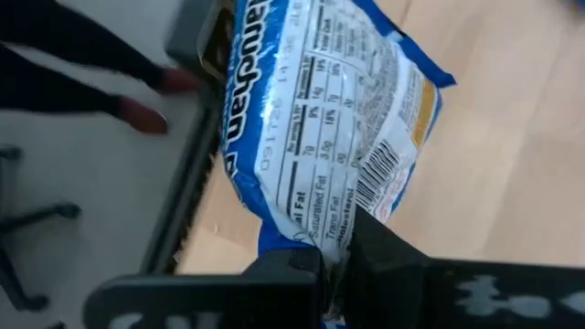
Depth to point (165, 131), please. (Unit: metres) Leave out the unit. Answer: 1.087
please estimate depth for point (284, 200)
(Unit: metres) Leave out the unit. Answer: 0.072
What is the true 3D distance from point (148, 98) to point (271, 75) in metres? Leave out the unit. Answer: 1.209
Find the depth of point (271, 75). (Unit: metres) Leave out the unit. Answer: 0.075
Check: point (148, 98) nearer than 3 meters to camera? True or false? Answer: True
